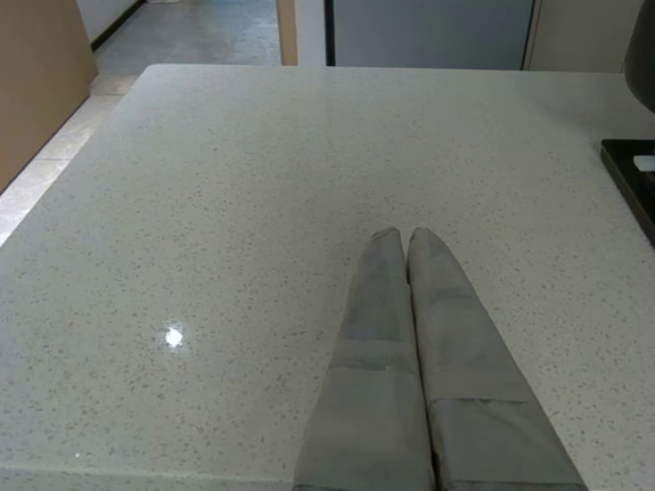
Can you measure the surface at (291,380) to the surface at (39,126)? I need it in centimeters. 258.1
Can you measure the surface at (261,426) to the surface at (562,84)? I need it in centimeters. 58.9
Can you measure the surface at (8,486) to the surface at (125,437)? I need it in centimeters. 7.4
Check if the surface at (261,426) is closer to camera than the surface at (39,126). yes
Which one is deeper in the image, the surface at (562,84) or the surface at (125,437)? surface at (562,84)
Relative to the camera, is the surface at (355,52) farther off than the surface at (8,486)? yes
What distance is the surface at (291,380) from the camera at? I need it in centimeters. 37.9
